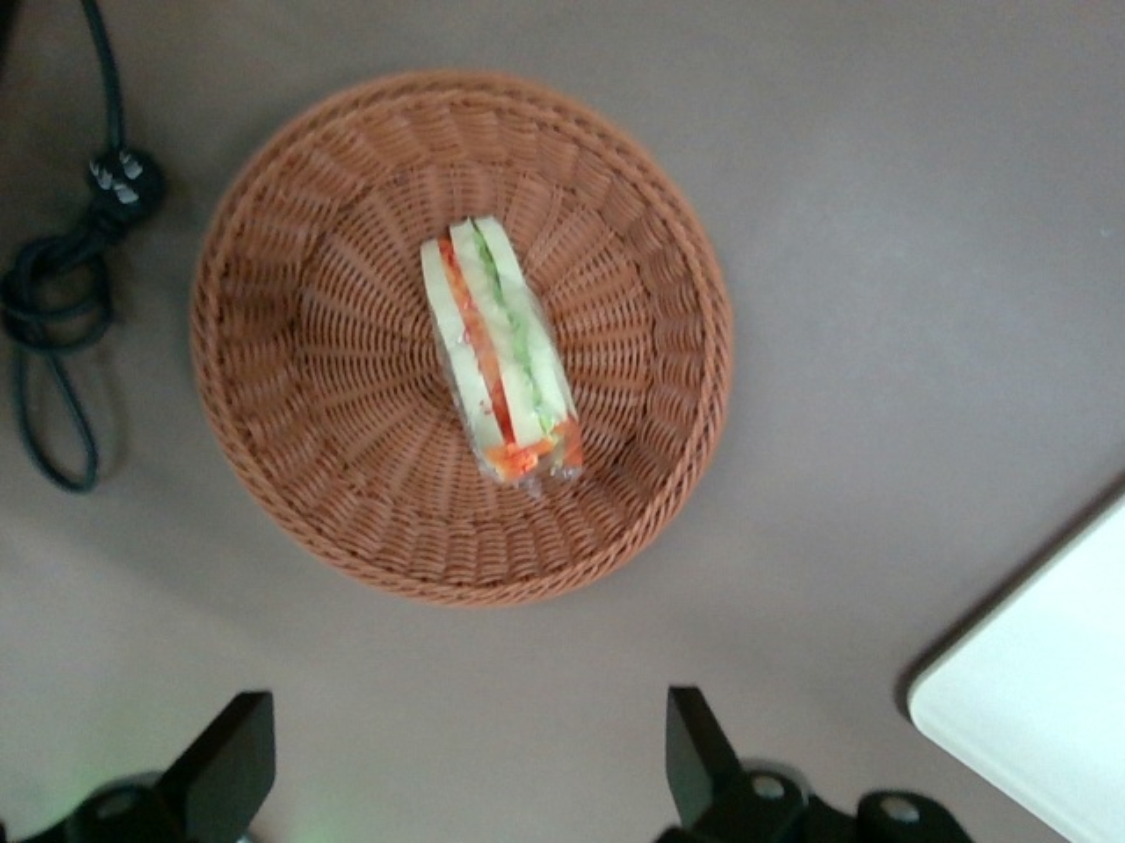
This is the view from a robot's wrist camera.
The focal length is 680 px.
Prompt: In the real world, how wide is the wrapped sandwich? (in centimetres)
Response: 5.3 cm.

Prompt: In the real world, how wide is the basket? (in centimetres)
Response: 28.8 cm.

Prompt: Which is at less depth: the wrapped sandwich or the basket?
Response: The wrapped sandwich.

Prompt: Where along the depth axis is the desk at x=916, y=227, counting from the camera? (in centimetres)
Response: 38.9 cm.

